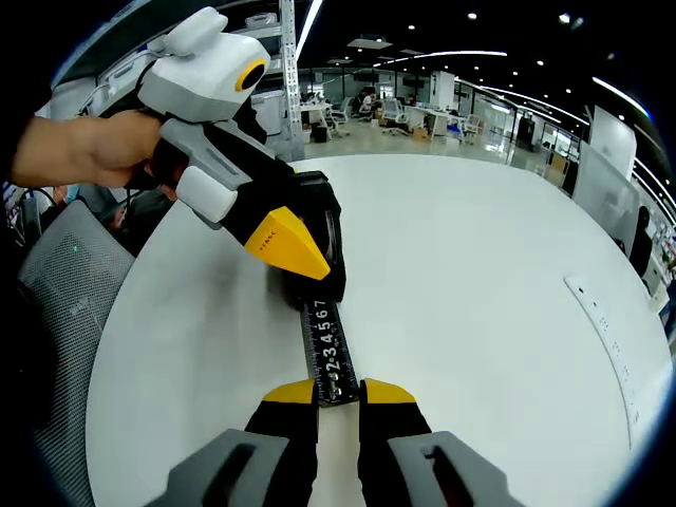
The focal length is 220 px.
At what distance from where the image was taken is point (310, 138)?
11.214 feet

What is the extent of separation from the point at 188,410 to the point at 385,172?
0.438 metres

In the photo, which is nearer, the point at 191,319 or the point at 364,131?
the point at 191,319

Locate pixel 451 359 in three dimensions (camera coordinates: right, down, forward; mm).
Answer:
(79, 64, 137)

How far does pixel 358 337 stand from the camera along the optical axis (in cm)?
15.4

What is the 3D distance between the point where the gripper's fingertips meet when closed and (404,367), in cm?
4.0

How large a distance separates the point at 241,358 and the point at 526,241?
364 mm

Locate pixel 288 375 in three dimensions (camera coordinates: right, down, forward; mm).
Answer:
(-34, 70, 134)

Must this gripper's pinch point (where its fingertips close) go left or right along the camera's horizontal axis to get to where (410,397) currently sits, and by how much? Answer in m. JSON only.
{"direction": "right", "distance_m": 0.026}

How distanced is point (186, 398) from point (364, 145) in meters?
3.787

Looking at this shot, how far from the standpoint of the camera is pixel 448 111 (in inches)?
144.16

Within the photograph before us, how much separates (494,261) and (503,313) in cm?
7.2

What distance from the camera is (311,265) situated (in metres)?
0.122

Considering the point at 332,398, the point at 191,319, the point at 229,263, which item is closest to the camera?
the point at 332,398

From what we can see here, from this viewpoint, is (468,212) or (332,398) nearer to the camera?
(332,398)

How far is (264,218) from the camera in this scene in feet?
0.338

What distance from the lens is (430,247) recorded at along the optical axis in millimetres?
223

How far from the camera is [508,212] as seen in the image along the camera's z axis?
29.2 centimetres

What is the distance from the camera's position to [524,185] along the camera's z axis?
420 millimetres

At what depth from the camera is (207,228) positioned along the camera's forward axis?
0.270m

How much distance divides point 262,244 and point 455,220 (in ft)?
0.827

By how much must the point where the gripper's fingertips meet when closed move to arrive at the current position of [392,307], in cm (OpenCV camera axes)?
(3.7, -3.2, 4.6)

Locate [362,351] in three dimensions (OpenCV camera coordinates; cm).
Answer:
(1.5, 5.6, 14.6)

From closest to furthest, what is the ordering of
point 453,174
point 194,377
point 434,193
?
point 194,377, point 434,193, point 453,174

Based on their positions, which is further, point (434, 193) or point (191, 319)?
point (434, 193)

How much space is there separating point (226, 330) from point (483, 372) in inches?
7.81

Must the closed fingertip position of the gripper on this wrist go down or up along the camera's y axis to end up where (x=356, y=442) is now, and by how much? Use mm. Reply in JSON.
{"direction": "down", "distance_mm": 38}
